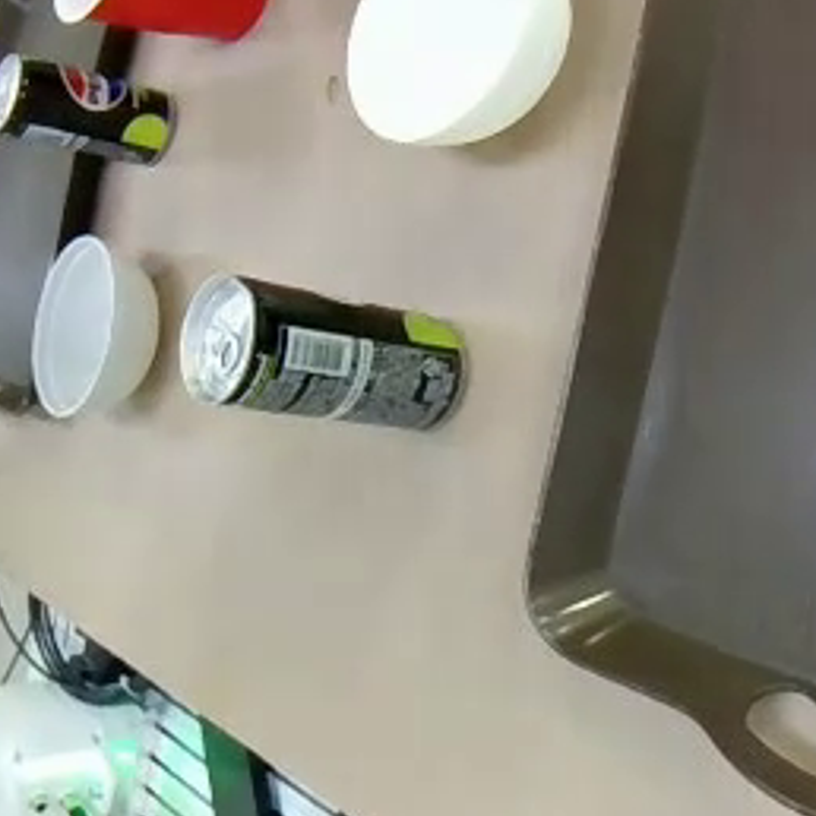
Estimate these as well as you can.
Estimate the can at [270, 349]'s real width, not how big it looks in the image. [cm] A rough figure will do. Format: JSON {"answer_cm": 5}
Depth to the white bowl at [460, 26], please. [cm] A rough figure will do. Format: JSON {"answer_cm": 44}
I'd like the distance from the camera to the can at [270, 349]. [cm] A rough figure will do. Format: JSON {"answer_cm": 42}
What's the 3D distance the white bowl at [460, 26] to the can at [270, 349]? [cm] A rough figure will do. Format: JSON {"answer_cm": 16}
